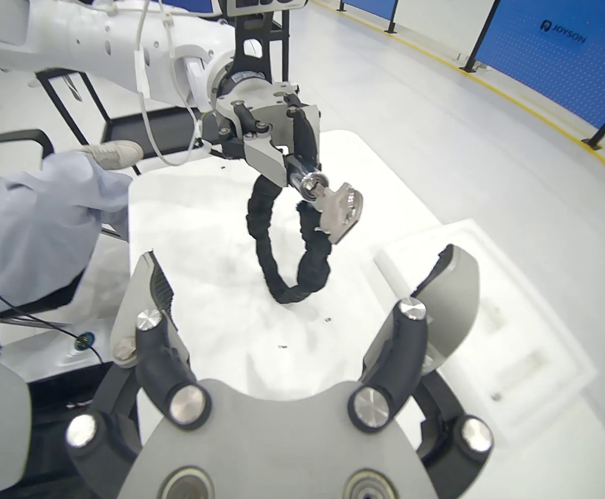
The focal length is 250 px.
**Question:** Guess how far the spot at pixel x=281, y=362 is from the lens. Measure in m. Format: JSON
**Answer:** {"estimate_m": 0.35}

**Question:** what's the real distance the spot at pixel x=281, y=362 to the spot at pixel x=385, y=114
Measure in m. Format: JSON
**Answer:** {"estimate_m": 2.28}

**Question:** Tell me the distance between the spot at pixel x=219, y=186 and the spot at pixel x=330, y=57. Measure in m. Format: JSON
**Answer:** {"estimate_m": 3.22}

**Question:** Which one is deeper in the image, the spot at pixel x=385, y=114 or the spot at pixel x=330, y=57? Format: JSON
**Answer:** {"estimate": "spot at pixel x=330, y=57"}

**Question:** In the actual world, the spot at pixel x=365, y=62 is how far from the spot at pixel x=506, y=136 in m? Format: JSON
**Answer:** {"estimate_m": 1.81}

